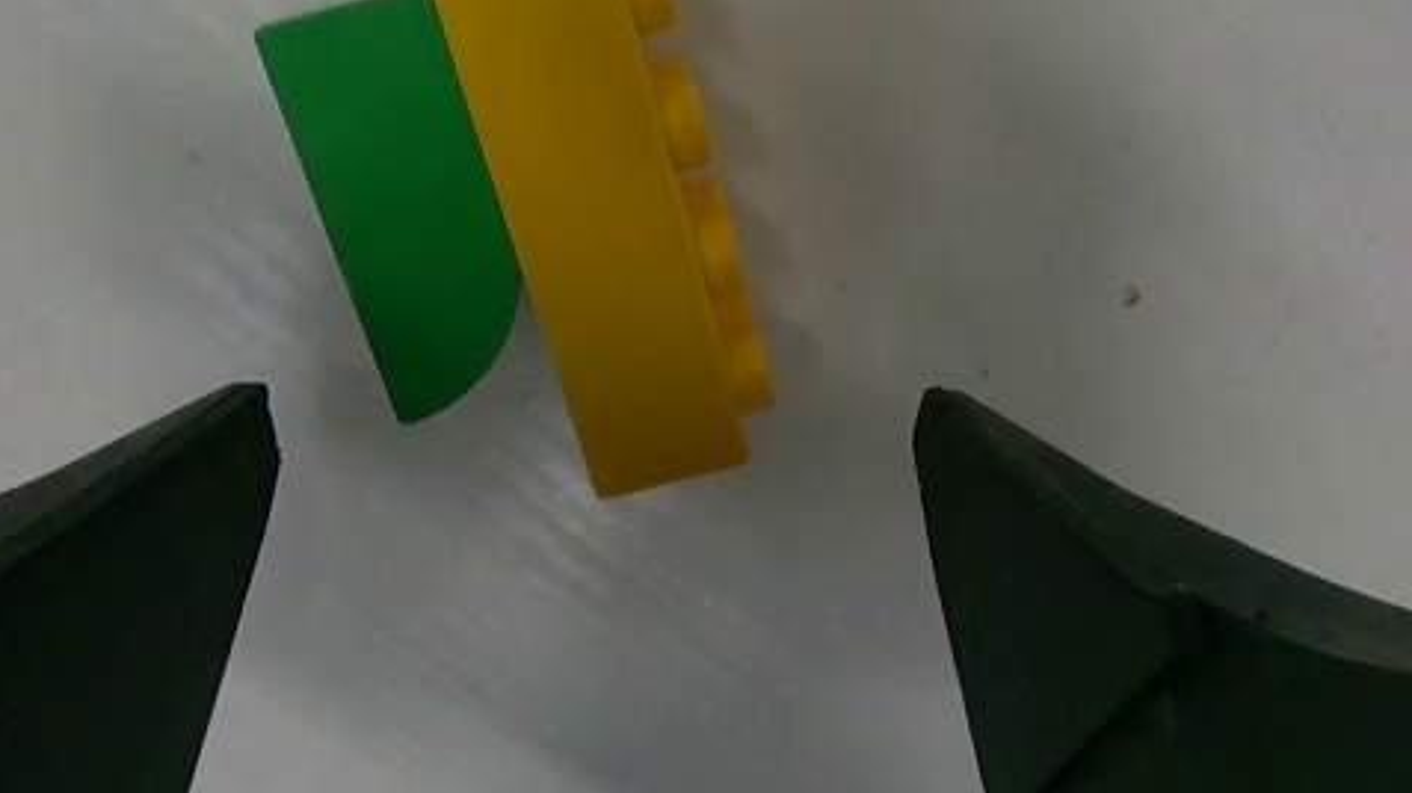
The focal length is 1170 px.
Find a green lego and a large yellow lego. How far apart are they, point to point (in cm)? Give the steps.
Green lego: pixel (368, 96), depth ≈ 12.1 cm
Large yellow lego: pixel (593, 134), depth ≈ 12.2 cm
Offset in the image plane ≈ 2.4 cm
Depth offset = 12.2 - 12.1 = 0.1 cm
Straight-line distance = √(offset in the image plane² + depth offset²) = √(2.4² + 0.1²) = 2.4 cm
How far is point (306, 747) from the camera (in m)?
0.188
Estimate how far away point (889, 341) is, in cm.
16.5
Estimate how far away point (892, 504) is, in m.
0.174
